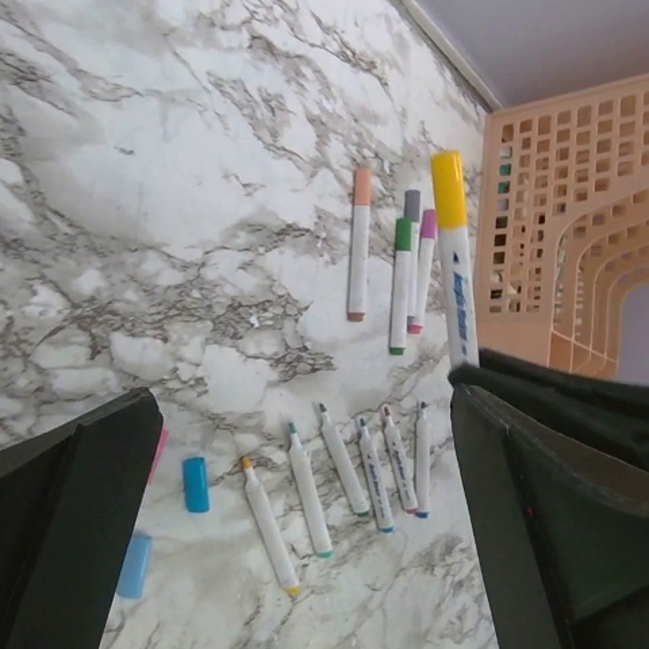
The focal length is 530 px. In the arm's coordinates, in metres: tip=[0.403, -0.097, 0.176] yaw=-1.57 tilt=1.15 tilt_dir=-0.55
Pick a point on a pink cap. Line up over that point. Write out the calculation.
Pink cap: at (425, 235)
Spot straight below the gripper: (56, 376)
Offset right in the picture: about 0.336 m
Offset up in the picture: about 0.116 m
Picture right, in the arm's axes = (cos(yaw), sin(yaw)) = (cos(-1.57), sin(-1.57)) = (0.001, -1.000)
Picture up, in the arm's axes = (-sin(yaw), cos(yaw)) = (1.000, 0.001)
Move = offset right * picture right + offset up * picture up = 0.336 * (0.001, -1.000) + 0.116 * (1.000, 0.001) = (0.116, -0.336) m
Target = tip + move = (0.403, -0.097) + (0.116, -0.336) = (0.519, -0.433) m
Distance to move = sqrt(0.116^2 + (-0.336)^2) = 0.355 m
Lined up before the move (within 0.02 m)? 0.355 >= 0.02, so no
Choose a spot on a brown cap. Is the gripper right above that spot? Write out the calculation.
Brown cap: at (365, 175)
Spot straight below the gripper: (56, 376)
Offset right in the picture: about 0.234 m
Offset up in the picture: about 0.149 m
Picture right, in the arm's axes = (cos(yaw), sin(yaw)) = (cos(-1.57), sin(-1.57)) = (0.001, -1.000)
Picture up, in the arm's axes = (-sin(yaw), cos(yaw)) = (1.000, 0.001)
Move = offset right * picture right + offset up * picture up = 0.234 * (0.001, -1.000) + 0.149 * (1.000, 0.001) = (0.149, -0.234) m
Target = tip + move = (0.403, -0.097) + (0.149, -0.234) = (0.552, -0.331) m
Distance to move = sqrt(0.149^2 + (-0.234)^2) = 0.277 m
Lined up (within 0.02 m)? 0.277 >= 0.02, so no
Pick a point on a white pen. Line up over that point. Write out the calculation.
White pen: at (392, 433)
Spot straight below the gripper: (56, 376)
Offset right in the picture: about 0.283 m
Offset up in the picture: about -0.065 m
Picture right, in the arm's axes = (cos(yaw), sin(yaw)) = (cos(-1.57), sin(-1.57)) = (0.001, -1.000)
Picture up, in the arm's axes = (-sin(yaw), cos(yaw)) = (1.000, 0.001)
Move = offset right * picture right + offset up * picture up = 0.283 * (0.001, -1.000) + (-0.065) * (1.000, 0.001) = (-0.065, -0.283) m
Target = tip + move = (0.403, -0.097) + (-0.065, -0.283) = (0.338, -0.380) m
Distance to move = sqrt((-0.065)^2 + (-0.283)^2) = 0.290 m
Lined up before the move (within 0.02 m)? 0.290 >= 0.02, so no
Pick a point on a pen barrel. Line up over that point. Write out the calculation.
Pen barrel: at (358, 503)
Spot straight below the gripper: (56, 376)
Offset right in the picture: about 0.233 m
Offset up in the picture: about -0.114 m
Picture right, in the arm's axes = (cos(yaw), sin(yaw)) = (cos(-1.57), sin(-1.57)) = (0.001, -1.000)
Picture up, in the arm's axes = (-sin(yaw), cos(yaw)) = (1.000, 0.001)
Move = offset right * picture right + offset up * picture up = 0.233 * (0.001, -1.000) + (-0.114) * (1.000, 0.001) = (-0.114, -0.233) m
Target = tip + move = (0.403, -0.097) + (-0.114, -0.233) = (0.289, -0.330) m
Distance to move = sqrt((-0.114)^2 + (-0.233)^2) = 0.259 m
Lined up before the move (within 0.02 m)? 0.259 >= 0.02, so no
